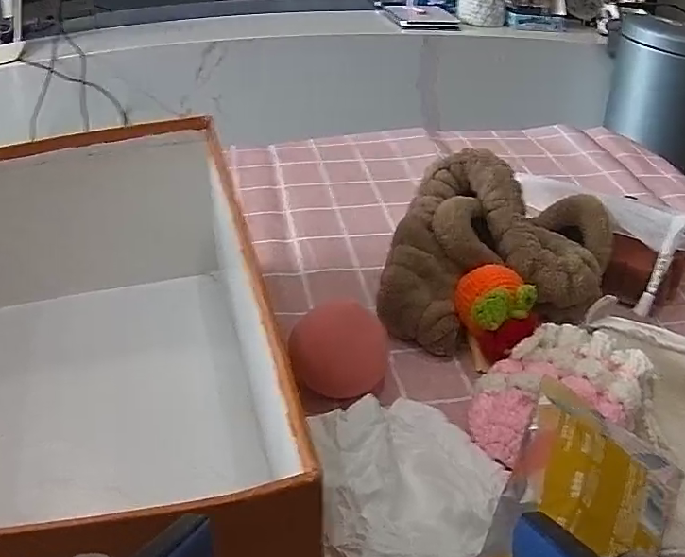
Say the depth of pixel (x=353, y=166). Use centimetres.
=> 65.3 centimeters
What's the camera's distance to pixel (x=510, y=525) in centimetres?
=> 27.2 centimeters
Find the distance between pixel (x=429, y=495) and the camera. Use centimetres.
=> 31.0 centimeters
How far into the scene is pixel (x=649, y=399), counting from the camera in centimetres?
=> 35.0 centimeters
